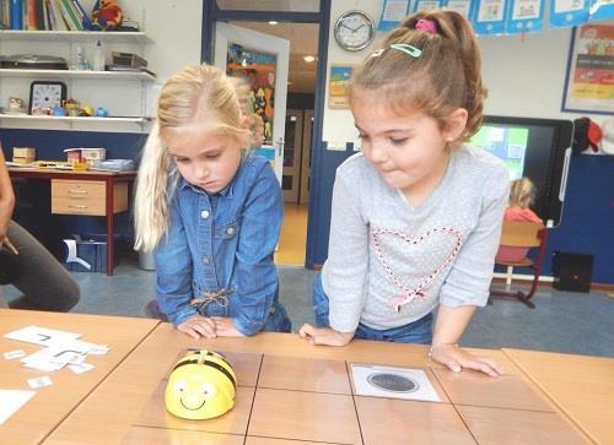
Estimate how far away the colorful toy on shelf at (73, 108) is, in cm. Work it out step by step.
Endpoints: (72, 98), (72, 116)
Real span ≈ 13.9 cm
Apparent span = 116 − 98 = 18 px
Focal length ≈ 470 px
Distance = focal length × real span / apparent span = 470 × 13.9 / 18 = 362.9 cm
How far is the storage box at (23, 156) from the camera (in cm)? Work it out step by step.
Endpoints: (12, 156), (35, 156)
Real span ≈ 17.7 cm
Apparent span = 35 − 12 = 23 px
Distance = focal length × real span / apparent span = 470 × 17.7 / 23 = 361.7 cm
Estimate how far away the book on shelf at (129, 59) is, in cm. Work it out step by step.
Endpoints: (111, 58), (147, 62)
Real span ≈ 25.9 cm
Apparent span = √((147 − 111)² + (62 − 58)²) = 36 px
Distance = focal length × real span / apparent span = 470 × 25.9 / 36 = 338.1 cm
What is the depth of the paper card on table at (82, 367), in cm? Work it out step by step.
Endpoints: (69, 369), (93, 365)
Real span ≈ 3.3 cm
Apparent span = √((93 − 69)² + (369 − 365)²) = 24 px
Distance = focal length × real span / apparent span = 470 × 3.3 / 24 = 64.6 cm
